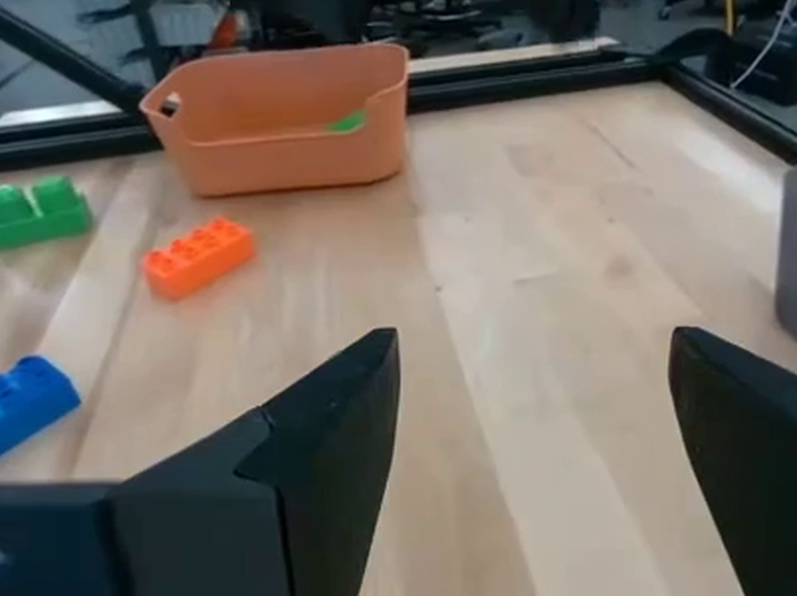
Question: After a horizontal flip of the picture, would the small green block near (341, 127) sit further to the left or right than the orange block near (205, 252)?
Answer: left

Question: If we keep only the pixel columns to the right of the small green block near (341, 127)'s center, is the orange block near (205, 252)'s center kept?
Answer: no

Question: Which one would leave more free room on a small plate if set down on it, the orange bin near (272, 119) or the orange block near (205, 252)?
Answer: the orange block

